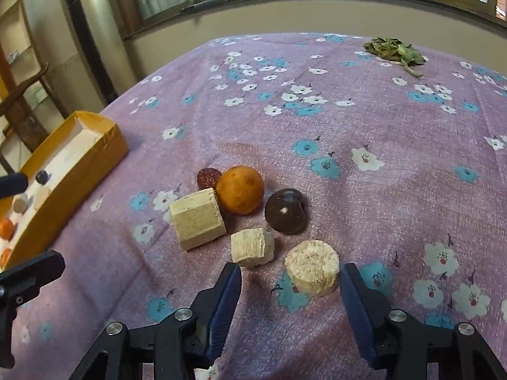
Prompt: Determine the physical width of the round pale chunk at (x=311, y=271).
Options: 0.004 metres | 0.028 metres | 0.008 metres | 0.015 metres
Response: 0.028 metres

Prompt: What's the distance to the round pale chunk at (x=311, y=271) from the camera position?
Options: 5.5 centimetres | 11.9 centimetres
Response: 11.9 centimetres

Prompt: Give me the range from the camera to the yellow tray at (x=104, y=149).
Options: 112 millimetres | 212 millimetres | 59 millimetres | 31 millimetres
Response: 212 millimetres

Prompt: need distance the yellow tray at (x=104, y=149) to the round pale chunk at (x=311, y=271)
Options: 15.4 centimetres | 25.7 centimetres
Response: 25.7 centimetres

